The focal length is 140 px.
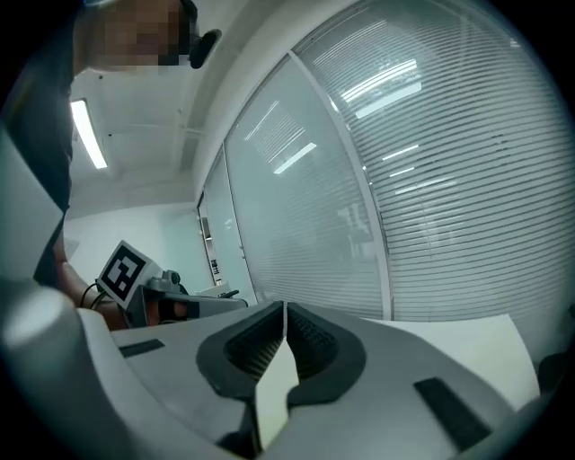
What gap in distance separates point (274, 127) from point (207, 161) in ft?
5.010

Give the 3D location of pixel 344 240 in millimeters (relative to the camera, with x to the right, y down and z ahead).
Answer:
(239, 43, 541)

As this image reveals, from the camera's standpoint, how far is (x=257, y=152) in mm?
871

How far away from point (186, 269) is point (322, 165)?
112.92 inches

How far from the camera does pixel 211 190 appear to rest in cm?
170.2

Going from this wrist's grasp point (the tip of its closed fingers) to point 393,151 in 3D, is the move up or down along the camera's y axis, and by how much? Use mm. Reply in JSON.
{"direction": "up", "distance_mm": 323}

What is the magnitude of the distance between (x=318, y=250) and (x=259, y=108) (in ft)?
3.544

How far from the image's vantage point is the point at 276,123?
708mm

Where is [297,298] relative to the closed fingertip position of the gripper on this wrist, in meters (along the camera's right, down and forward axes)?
(0.071, 0.371, 0.676)

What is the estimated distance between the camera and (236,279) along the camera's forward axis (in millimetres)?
1416

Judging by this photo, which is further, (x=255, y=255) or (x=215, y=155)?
(x=215, y=155)

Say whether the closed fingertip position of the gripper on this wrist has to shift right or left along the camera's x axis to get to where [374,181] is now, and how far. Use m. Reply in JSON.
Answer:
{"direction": "right", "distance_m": 0.322}

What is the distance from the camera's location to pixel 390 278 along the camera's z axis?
41.5 cm

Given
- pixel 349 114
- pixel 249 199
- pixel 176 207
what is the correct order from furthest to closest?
pixel 176 207, pixel 249 199, pixel 349 114

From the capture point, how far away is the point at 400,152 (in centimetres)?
34.2

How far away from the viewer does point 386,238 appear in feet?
1.400

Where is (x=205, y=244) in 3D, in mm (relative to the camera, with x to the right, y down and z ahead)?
(-1706, 310, 2566)

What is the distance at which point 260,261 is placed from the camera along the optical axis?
3.305ft

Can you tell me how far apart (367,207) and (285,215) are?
435 mm

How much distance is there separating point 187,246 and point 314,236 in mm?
2716

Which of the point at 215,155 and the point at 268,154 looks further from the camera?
the point at 215,155

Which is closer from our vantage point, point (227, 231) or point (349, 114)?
point (349, 114)

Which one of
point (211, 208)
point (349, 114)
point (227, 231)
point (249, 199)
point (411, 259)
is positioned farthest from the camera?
point (211, 208)

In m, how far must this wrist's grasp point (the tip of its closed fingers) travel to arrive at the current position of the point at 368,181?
0.503

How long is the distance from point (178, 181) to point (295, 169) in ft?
10.320

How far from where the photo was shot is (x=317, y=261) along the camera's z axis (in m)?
0.652

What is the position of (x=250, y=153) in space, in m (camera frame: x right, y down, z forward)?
(-0.283, -0.584, 0.933)
